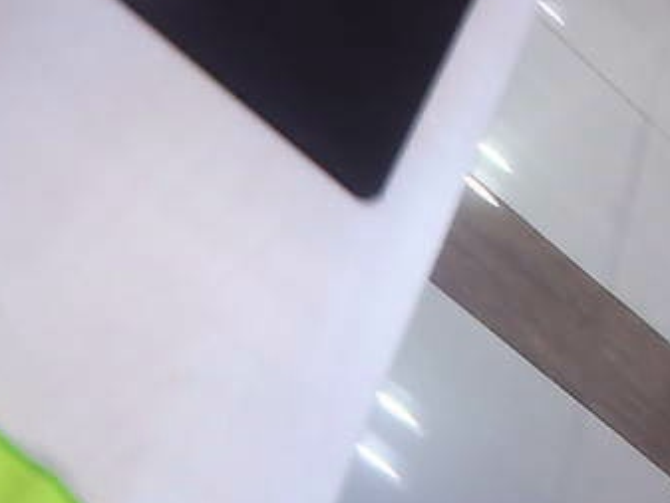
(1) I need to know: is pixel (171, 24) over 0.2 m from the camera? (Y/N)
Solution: Y
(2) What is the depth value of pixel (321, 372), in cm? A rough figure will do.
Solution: 48 cm
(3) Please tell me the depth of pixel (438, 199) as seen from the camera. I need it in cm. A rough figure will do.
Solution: 59 cm
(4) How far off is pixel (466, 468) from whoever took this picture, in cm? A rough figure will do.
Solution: 164 cm
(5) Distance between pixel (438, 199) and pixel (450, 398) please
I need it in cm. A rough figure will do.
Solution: 114 cm
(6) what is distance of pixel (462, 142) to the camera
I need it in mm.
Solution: 633 mm
